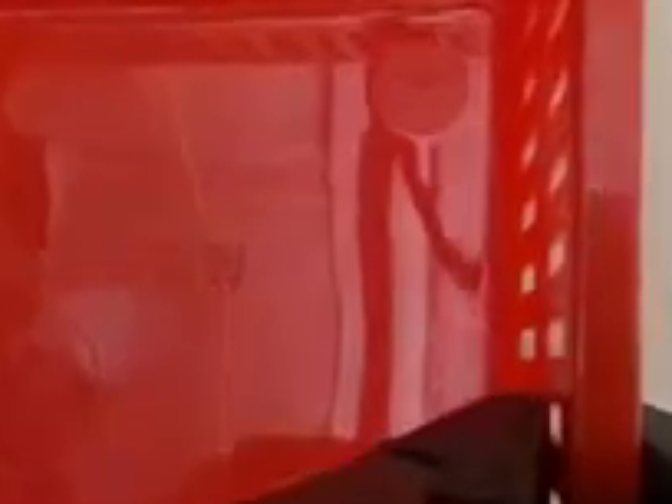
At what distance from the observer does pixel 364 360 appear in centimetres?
16.8

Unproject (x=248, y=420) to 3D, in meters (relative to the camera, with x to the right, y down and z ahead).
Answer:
(-0.013, 0.026, 0.169)

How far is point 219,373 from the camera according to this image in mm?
171

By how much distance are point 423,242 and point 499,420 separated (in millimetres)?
85

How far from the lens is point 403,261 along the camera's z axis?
6.68 inches

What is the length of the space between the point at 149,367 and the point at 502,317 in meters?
0.06

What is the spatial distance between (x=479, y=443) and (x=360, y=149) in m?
0.10

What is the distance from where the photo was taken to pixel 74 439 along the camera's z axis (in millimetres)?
173

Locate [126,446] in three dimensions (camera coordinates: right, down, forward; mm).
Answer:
(-32, 30, 171)

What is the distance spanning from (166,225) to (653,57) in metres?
0.09

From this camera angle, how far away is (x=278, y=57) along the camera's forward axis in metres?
0.18

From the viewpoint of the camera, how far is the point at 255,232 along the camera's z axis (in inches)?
6.87

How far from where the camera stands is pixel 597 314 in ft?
0.28

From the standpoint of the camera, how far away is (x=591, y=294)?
0.09 m

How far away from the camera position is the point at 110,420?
6.80 inches

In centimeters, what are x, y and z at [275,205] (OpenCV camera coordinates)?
(-0.9, -0.7, 17.5)

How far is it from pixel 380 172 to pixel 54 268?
55mm
